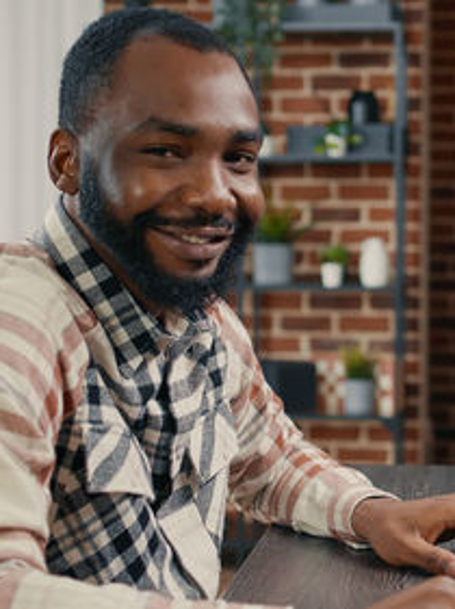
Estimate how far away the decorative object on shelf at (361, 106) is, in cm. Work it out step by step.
Endpoints: (360, 89), (360, 126)
Physical size ≈ 12.4 cm
Apparent size = 126 − 89 = 37 px
Focal length ≈ 1120 px
Distance = focal length × physical size / apparent size = 1120 × 12.4 / 37 = 375.4 cm
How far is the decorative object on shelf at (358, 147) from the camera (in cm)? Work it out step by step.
Endpoints: (285, 140), (392, 140)
Physical size ≈ 36.3 cm
Apparent size = 392 − 285 = 107 px
Distance = focal length × physical size / apparent size = 1120 × 36.3 / 107 = 380.0 cm
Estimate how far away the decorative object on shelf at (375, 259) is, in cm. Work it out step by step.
Endpoints: (373, 236), (373, 289)
Physical size ≈ 17.7 cm
Apparent size = 289 − 236 = 53 px
Distance = focal length × physical size / apparent size = 1120 × 17.7 / 53 = 374.0 cm
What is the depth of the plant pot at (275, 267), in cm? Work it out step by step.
Endpoints: (273, 242), (273, 286)
Physical size ≈ 14.9 cm
Apparent size = 286 − 242 = 44 px
Distance = focal length × physical size / apparent size = 1120 × 14.9 / 44 = 379.3 cm
